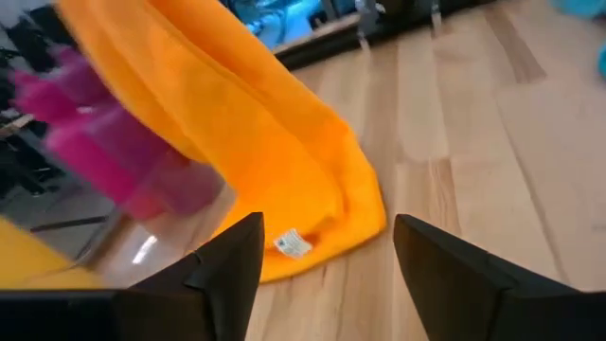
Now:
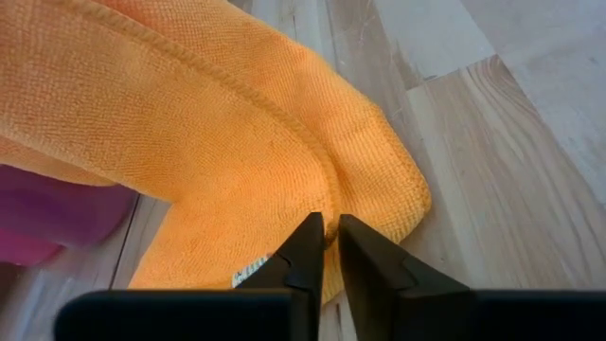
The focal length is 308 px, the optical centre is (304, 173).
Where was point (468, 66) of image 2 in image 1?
[432, 159]
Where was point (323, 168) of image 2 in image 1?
[335, 195]
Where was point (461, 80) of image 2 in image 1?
[426, 165]
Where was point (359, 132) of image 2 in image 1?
[359, 181]
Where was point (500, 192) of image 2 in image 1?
hidden
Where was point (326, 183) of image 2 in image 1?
[335, 203]
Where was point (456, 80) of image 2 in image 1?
[424, 164]
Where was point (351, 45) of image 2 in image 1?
[375, 128]
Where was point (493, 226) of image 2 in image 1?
hidden
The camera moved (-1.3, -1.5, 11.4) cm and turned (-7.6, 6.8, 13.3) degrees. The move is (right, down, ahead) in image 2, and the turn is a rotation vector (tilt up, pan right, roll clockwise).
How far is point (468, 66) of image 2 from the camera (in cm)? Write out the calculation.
Same point in image 1: (432, 159)
Lens distortion: small
Without the rotation = (432, 159) rotated by (7.6, -6.8, -13.3) degrees = (382, 95)
Disparity in x = 382 - 468 = -86 px
Pixels from centre = 382 - 304 = 78 px
Depth = (focal length * move right - pixels from centre * move ahead) / disparity = (308 * (-1.3) - 78 * 11.4) / (-86) = (-400.4 - 889.2) / (-86) = -1289.6 / (-86) = 15.0 cm
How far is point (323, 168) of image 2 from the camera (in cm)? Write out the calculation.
Same point in image 1: (335, 195)
Lens distortion: small
Without the rotation = (335, 195) rotated by (7.6, -6.8, -13.3) degrees = (298, 151)
Disparity in x = 298 - 323 = -25 px
Pixels from centre = 298 - 304 = -6 px
Depth = (focal length * move right - pixels from centre * move ahead) / disparity = (308 * (-1.3) - (-6) * 11.4) / (-25) = (-400.4 - (-68.4)) / (-25) = -332 / (-25) = 13.3 cm
